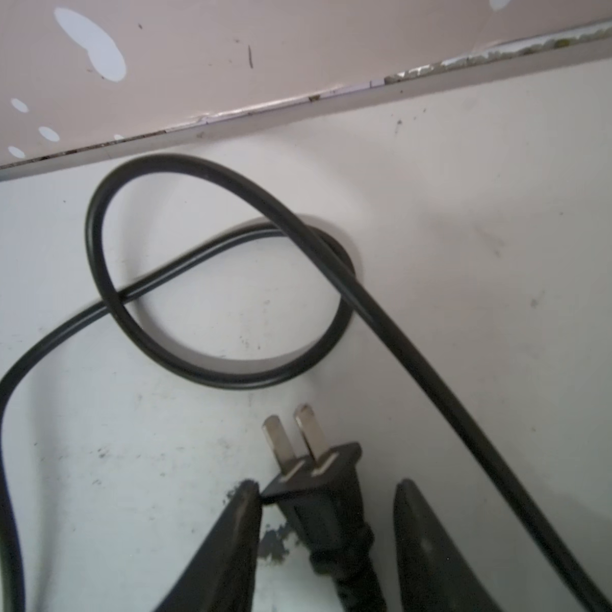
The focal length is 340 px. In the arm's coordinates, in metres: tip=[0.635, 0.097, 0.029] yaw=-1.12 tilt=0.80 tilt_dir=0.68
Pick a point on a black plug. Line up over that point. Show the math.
Black plug: at (316, 508)
Where the gripper would land: (329, 498)
Offset right in the picture ~ 0.000 m
Offset up in the picture ~ -0.001 m
Picture right, in the arm's axes = (cos(yaw), sin(yaw)) = (cos(-1.12), sin(-1.12)) = (0.436, -0.900)
Picture up, in the arm's axes = (-sin(yaw), cos(yaw)) = (0.900, 0.436)
Move = offset right * picture right + offset up * picture up = 0.000 * (0.436, -0.900) + (-0.001) * (0.900, 0.436) = (-0.001, 0.000) m
Target = tip + move = (0.635, 0.097) + (-0.001, 0.000) = (0.634, 0.097) m
Distance to move = sqrt((-0.001)**2 + 0.000**2) = 0.001 m
Lined up before moving (within 0.02 m)? 0.001 < 0.02, so yes
